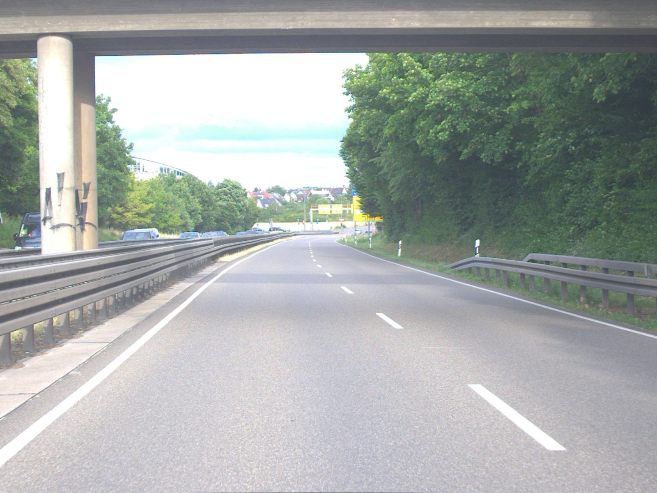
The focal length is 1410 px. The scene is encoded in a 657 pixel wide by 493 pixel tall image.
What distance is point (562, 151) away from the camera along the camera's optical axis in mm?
52852

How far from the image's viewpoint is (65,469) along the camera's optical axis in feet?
28.8

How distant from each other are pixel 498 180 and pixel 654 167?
3180 centimetres

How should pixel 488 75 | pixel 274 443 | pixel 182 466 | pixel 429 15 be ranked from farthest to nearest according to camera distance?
pixel 488 75, pixel 429 15, pixel 274 443, pixel 182 466

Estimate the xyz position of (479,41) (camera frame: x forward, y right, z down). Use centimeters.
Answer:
(2612, 281, -377)

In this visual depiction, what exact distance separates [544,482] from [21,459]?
3370mm

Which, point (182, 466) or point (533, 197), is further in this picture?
point (533, 197)

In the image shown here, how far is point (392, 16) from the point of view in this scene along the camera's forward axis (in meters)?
23.3

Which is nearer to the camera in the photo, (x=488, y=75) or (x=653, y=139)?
(x=653, y=139)

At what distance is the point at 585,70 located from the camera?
40.4 metres

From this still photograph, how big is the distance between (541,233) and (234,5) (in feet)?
109

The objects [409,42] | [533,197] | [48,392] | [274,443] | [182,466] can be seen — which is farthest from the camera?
[533,197]

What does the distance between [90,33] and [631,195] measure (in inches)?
937

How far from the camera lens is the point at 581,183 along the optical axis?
50512 millimetres

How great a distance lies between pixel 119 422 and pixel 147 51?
1676 cm

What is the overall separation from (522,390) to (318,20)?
38.0 feet

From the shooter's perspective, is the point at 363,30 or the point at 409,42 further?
the point at 409,42

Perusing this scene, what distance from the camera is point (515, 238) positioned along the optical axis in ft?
211

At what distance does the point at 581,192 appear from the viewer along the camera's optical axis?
51995 mm

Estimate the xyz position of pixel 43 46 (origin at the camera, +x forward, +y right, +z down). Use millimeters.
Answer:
(26525, -5394, -3757)

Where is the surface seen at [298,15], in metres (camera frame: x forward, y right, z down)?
(23.33, -0.49, -3.80)

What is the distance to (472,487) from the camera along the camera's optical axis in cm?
820

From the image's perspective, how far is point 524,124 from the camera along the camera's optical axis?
5385 cm
